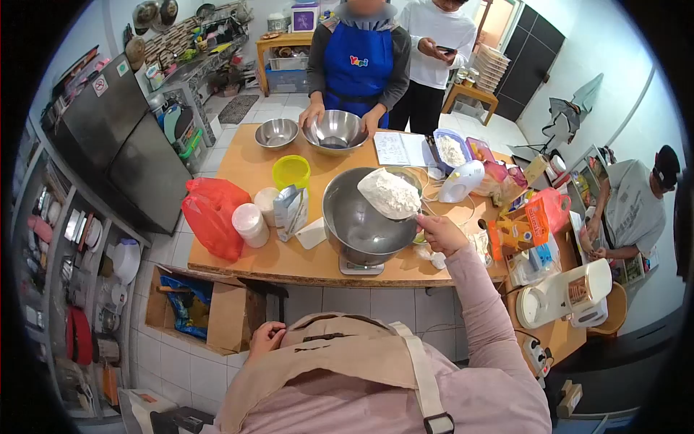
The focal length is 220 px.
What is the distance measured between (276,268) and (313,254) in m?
0.123

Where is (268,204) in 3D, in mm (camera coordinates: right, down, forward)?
(-244, -59, 616)

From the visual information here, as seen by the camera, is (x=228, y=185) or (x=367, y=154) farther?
(x=367, y=154)

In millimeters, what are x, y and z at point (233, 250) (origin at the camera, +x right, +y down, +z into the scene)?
(-370, 78, 621)

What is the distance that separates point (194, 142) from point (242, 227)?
1533 millimetres

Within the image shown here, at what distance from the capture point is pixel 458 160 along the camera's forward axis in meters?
0.878

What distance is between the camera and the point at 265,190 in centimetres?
65.0

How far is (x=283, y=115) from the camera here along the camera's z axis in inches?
81.86

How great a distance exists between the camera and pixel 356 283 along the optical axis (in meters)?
0.660

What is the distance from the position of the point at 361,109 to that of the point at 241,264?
2.507 ft

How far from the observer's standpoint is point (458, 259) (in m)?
0.392

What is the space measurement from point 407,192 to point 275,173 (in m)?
0.415

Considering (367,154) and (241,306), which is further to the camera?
(367,154)

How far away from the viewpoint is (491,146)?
93.32 inches

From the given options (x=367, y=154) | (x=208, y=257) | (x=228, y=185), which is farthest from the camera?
(x=367, y=154)

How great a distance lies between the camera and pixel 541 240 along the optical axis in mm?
568

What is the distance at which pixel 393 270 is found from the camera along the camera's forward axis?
0.687 m

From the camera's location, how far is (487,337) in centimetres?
31.8

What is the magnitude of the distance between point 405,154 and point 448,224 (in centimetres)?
59.0

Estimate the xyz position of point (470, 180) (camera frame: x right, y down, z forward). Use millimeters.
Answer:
(418, -158, 700)

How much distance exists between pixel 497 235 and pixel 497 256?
0.271 feet

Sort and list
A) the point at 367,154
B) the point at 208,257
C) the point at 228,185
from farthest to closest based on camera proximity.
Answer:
1. the point at 367,154
2. the point at 208,257
3. the point at 228,185
